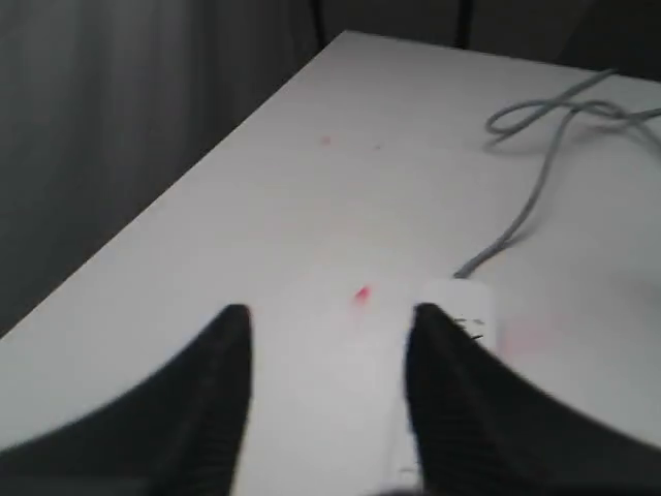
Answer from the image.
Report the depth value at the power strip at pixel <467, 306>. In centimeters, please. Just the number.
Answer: 43.2
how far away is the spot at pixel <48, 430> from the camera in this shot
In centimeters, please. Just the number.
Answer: 43.3
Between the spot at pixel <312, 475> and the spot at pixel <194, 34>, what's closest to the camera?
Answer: spot at pixel <312, 475>
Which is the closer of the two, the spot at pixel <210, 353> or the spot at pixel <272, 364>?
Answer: spot at pixel <210, 353>
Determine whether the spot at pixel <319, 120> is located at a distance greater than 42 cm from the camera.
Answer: Yes.
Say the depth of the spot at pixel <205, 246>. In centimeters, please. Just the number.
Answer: 56.3
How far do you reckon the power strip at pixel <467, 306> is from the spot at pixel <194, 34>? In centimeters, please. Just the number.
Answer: 80.1
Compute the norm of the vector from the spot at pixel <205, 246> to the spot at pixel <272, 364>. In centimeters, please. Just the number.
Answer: 17.3
